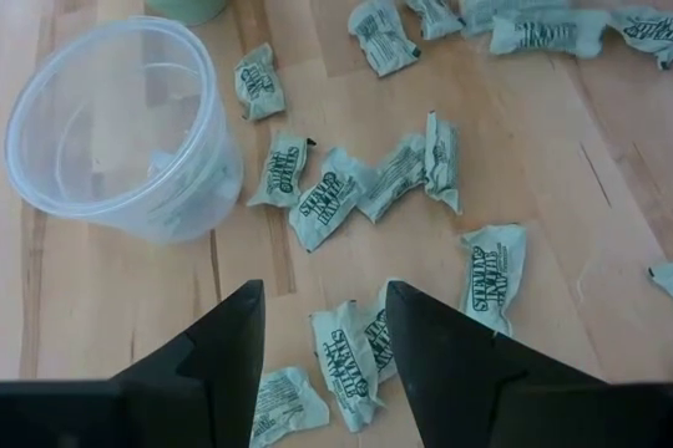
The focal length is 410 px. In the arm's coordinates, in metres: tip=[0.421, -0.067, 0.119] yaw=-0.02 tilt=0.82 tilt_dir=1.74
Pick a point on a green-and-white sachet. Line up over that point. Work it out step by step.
Green-and-white sachet: pixel (277, 193)
Going straight down, the gripper lands at: (351, 354)
Offset right in the image: about -0.036 m
Offset up in the image: about 0.091 m
Image right, in the arm's axes = (cos(yaw), sin(yaw)) = (cos(-0.02), sin(-0.02)) = (1.000, -0.020)
Image up, in the arm's axes = (-sin(yaw), cos(yaw)) = (0.020, 1.000)
Move = offset right * image right + offset up * image up = -0.036 * (1.000, -0.020) + 0.091 * (0.020, 1.000) = (-0.034, 0.092) m
New position = tip + move = (0.421, -0.067) + (-0.034, 0.092) = (0.387, 0.025) m
Length of the move = sqrt((-0.034)^2 + 0.092^2) = 0.098 m
Lined up before the move (within 0.02 m)? 0.098 >= 0.02, so no
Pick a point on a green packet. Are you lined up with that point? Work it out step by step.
Green packet: pixel (257, 85)
Going straight down, the gripper lands at: (351, 354)
Offset right in the image: about -0.050 m
Offset up in the image: about 0.175 m
Image right, in the arm's axes = (cos(yaw), sin(yaw)) = (cos(-0.02), sin(-0.02)) = (1.000, -0.020)
Image up, in the arm's axes = (-sin(yaw), cos(yaw)) = (0.020, 1.000)
Move = offset right * image right + offset up * image up = -0.050 * (1.000, -0.020) + 0.175 * (0.020, 1.000) = (-0.046, 0.176) m
New position = tip + move = (0.421, -0.067) + (-0.046, 0.176) = (0.375, 0.109) m
Length of the move = sqrt((-0.046)^2 + 0.176^2) = 0.182 m
Lined up (within 0.02 m)? 0.182 >= 0.02, so no
